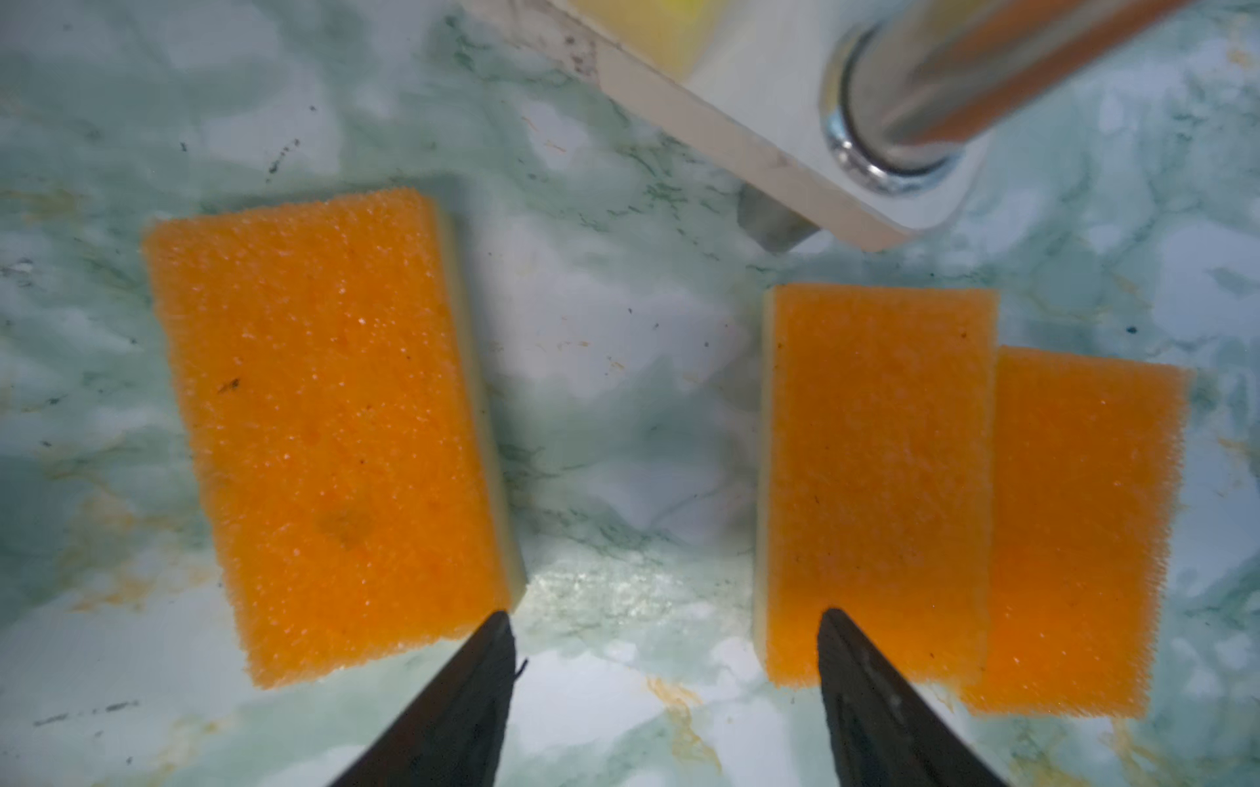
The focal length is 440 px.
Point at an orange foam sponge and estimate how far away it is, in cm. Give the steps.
Pixel: (312, 315)
Opposite edges: (288, 206), (387, 653)
Span in pixels = sqrt((387 - 288)^2 + (653 - 206)^2) = 458 px
True span ≈ 11.6 cm
Distance = focal length * true span / span in pixels = 440 * 11.6 / 458 = 11.1 cm
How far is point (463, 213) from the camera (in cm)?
13.7
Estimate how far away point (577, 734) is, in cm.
14.8
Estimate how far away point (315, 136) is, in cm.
13.0
